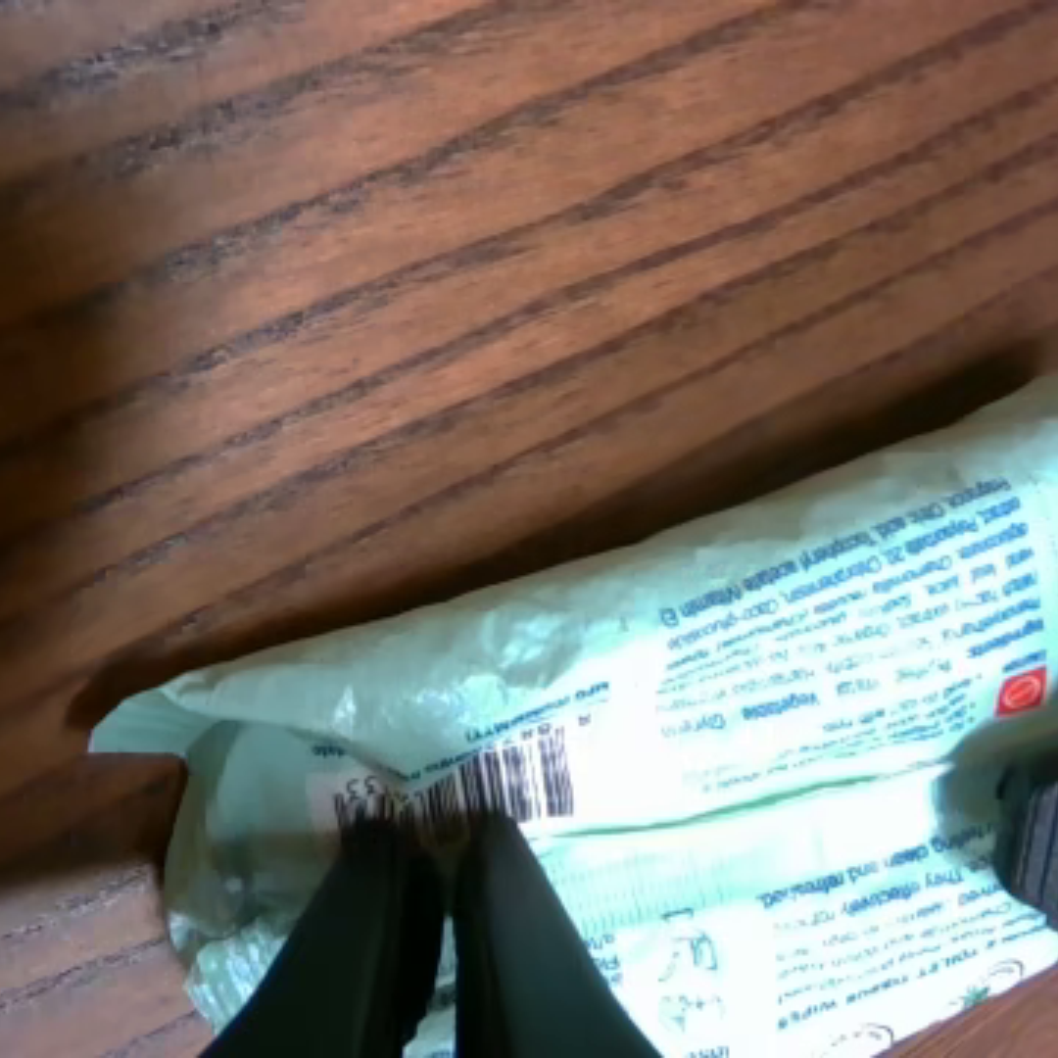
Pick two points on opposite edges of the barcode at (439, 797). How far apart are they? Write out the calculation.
Real size ≈ 2.2 cm
Opposite edges: (336, 820), (568, 769)
Size in the image = √((568 - 336)² + (820 - 769)²) = 238 px
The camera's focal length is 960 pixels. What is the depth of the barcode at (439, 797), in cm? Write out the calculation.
Distance from the camera = focal length · real size / size in the image = 960 · 2.2 / 238 = 8.9 cm
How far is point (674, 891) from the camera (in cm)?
9.5
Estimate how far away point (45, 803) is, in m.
0.087
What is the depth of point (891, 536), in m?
0.092
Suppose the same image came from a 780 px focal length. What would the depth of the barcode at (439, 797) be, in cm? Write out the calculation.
Distance from the camera = focal length · real size / size in the image = 780 · 2.2 / 238 = 7.2 cm
